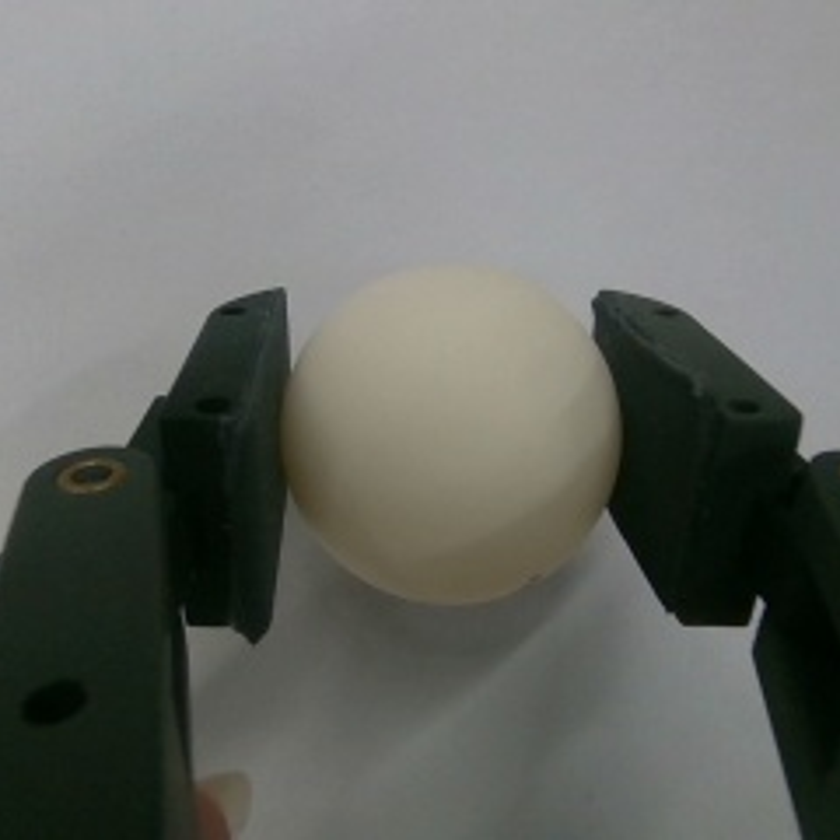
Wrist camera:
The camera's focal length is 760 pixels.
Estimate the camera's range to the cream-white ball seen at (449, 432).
2.9 in
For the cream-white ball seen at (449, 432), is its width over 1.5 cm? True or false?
true
